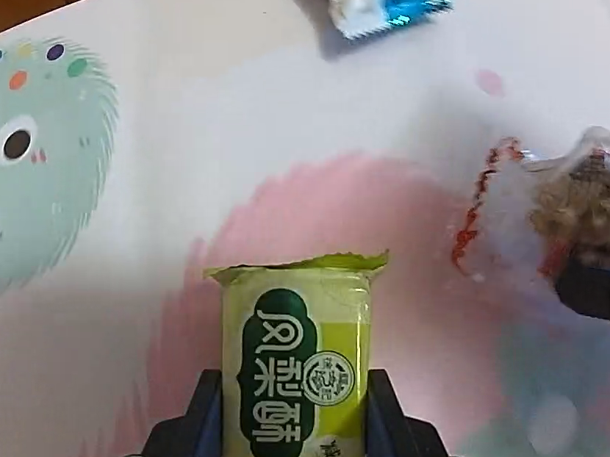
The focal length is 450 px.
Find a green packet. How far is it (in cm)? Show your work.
Location: (295, 321)
Opposite edges: (223, 372), (366, 376)
Size in the image = √((366 - 223)² + (376 - 372)²) = 143 px
True size ≈ 3.5 cm
Depth = focal length × true size / size in the image = 450 × 3.5 / 143 = 11.0 cm
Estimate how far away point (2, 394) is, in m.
0.13
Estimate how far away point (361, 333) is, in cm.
11.0
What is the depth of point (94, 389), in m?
0.13
